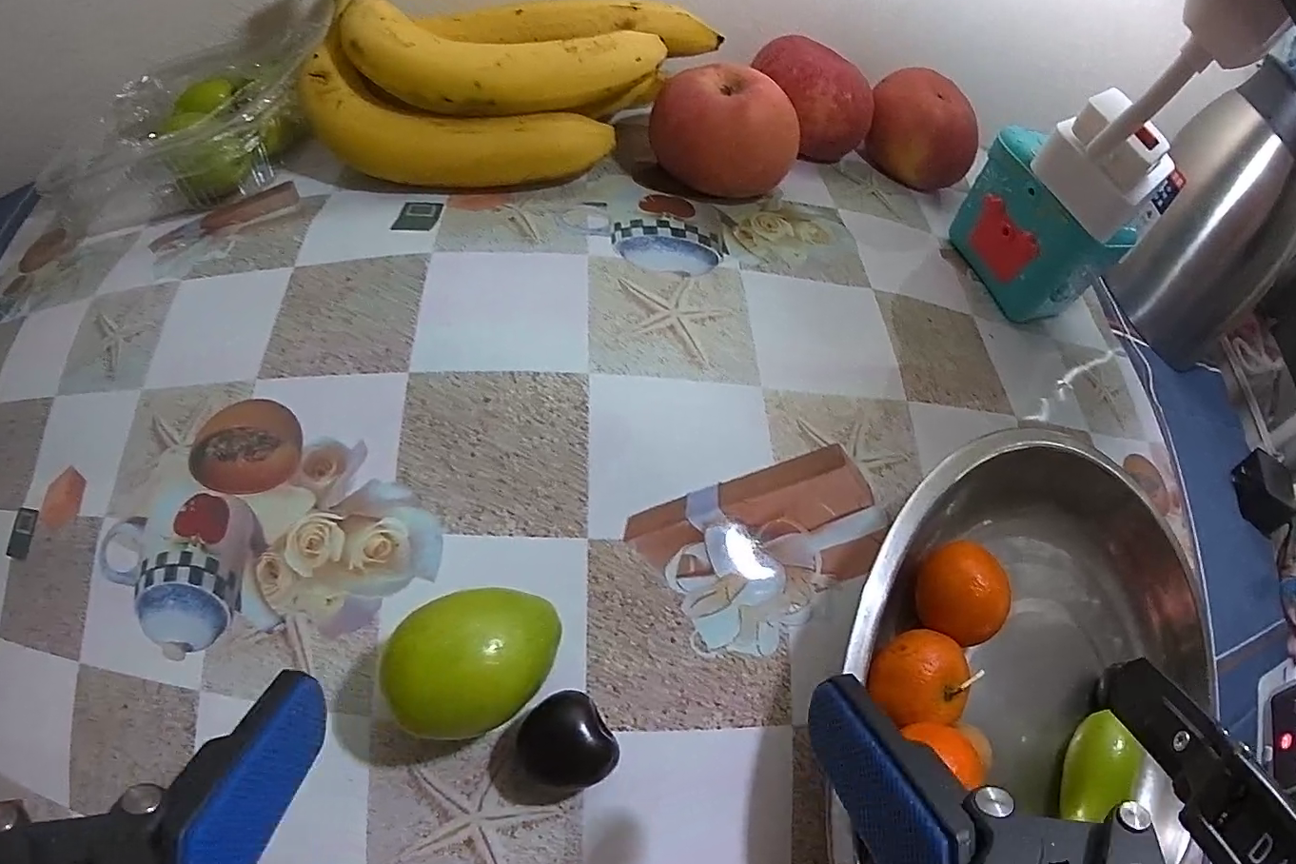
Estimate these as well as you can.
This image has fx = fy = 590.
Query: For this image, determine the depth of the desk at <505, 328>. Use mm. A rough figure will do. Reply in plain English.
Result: Seen from the camera, the desk at <505, 328> lies at a depth of 218mm.
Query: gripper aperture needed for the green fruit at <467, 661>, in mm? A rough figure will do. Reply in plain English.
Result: The width of the green fruit at <467, 661> is 38mm.
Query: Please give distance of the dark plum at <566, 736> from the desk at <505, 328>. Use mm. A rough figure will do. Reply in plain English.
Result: The distance separating the dark plum at <566, 736> and the desk at <505, 328> is roughly 149mm.
